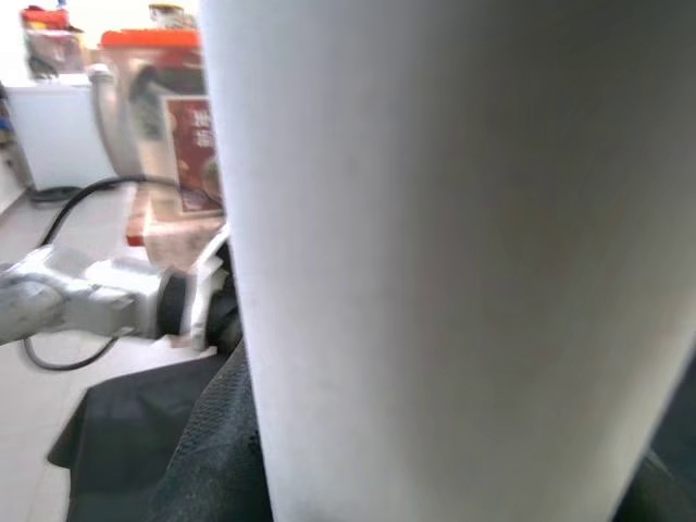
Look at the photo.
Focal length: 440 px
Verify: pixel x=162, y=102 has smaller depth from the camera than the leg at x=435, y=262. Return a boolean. False
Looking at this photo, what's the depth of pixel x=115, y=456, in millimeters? 301 mm or so.
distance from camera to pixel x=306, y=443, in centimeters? It's roughly 6.1 cm from the lens.
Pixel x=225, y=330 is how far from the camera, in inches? Around 13.6 in.
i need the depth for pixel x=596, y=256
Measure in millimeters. Somewhere near 44 mm.
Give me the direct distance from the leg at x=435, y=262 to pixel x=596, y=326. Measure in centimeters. Roughly 2.0 cm in a straight line.
